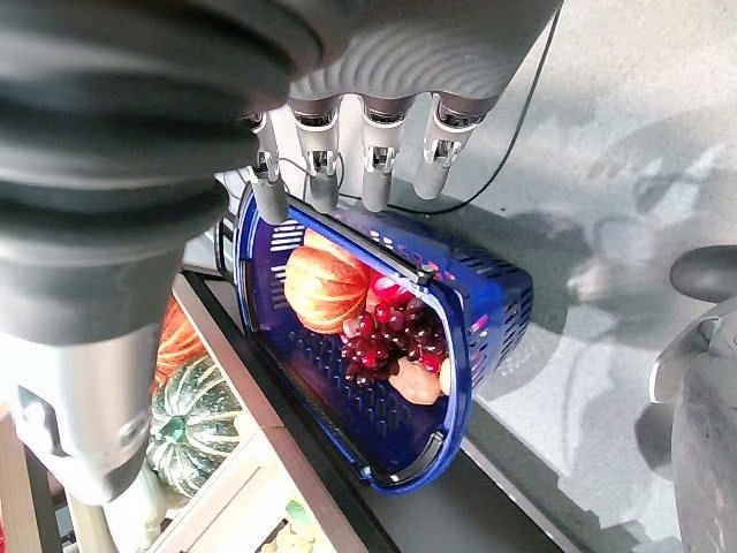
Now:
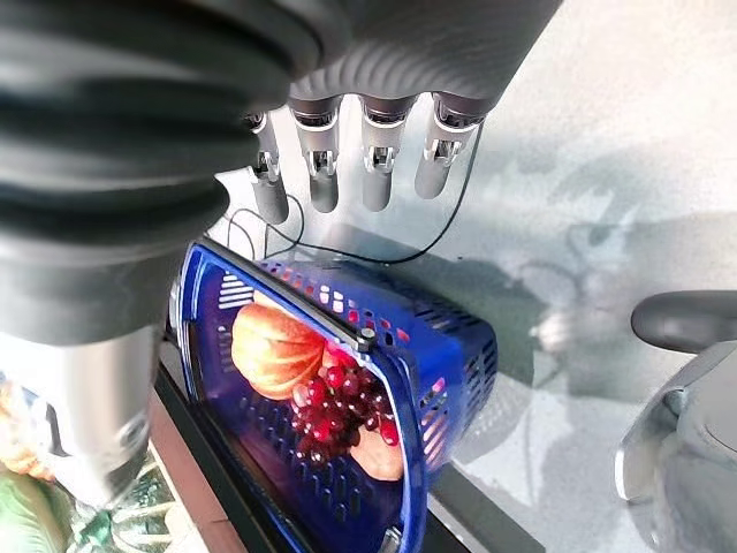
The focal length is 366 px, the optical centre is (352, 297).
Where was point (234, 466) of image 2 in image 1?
[288, 386]
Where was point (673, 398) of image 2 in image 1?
[707, 326]
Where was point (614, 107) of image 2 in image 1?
[678, 57]
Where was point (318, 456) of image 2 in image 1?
[364, 380]
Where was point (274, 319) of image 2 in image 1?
[325, 261]
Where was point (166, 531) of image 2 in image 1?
[234, 433]
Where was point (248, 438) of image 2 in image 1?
[298, 364]
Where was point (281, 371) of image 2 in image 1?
[330, 308]
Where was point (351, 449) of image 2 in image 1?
[391, 378]
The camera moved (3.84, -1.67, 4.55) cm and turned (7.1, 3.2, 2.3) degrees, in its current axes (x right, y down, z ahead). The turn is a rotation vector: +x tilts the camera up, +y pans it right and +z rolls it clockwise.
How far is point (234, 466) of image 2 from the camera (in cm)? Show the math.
Same point in image 1: (288, 386)
Lens distortion: small
Corrected for the turn = (288, 386) rotated by (-7.1, -3.2, -2.3) degrees = (268, 440)
Parallax in x = 268 - 234 = 34 px
Pixels from centre = 268 - 352 = -84 px
Depth = (focal length * move right - pixels from centre * move ahead) / parallax = (366 * 3.84 - (-84) * 4.55) / 34 = (1405.44 - (-382.2)) / 34 = 1787.64 / 34 = 52.6 cm
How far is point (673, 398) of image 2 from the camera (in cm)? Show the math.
Same point in image 1: (707, 326)
Lens distortion: small
Corrected for the turn = (707, 326) rotated by (-7.1, -3.2, -2.3) degrees = (676, 356)
Parallax in y = 356 - 398 = -42 px
Pixels from centre = 356 - 297 = 59 px
Depth = (focal length * move down - pixels from centre * move ahead) / parallax = (366 * (-1.67) - 59 * 4.55) / (-42) = (-611.22 - 268.45) / (-42) = -879.67 / (-42) = 20.9 cm
